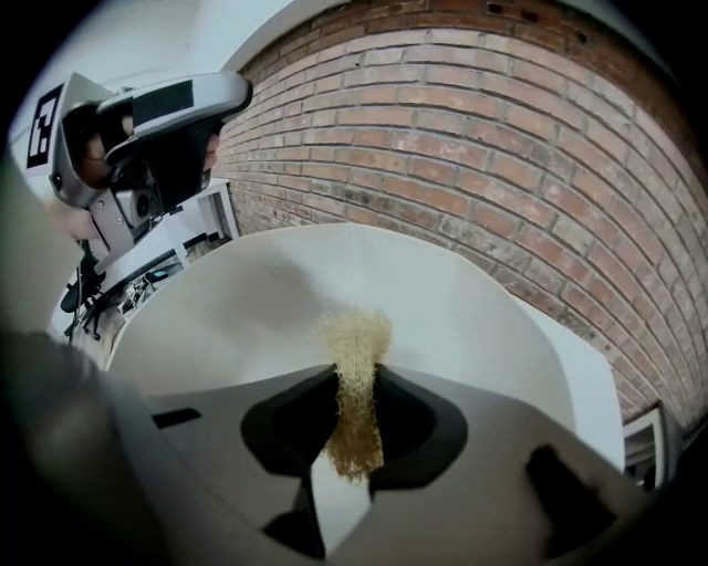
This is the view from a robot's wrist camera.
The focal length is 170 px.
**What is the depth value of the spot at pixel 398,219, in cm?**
45.9cm

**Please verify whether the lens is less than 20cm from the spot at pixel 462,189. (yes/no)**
no

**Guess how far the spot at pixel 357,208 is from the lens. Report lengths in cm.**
52.1cm

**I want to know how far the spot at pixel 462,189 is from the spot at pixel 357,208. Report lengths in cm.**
31.7cm

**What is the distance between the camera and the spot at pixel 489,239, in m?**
0.336m

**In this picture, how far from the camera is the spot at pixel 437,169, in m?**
0.329m

